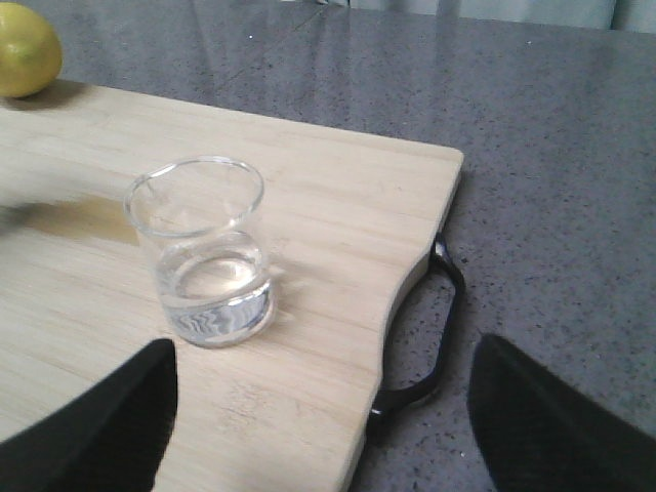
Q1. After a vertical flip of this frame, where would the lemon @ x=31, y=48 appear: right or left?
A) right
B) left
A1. B) left

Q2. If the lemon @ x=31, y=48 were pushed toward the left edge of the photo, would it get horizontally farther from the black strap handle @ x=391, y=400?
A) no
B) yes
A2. B) yes

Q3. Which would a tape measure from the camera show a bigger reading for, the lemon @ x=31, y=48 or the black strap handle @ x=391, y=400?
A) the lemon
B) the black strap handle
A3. A) the lemon

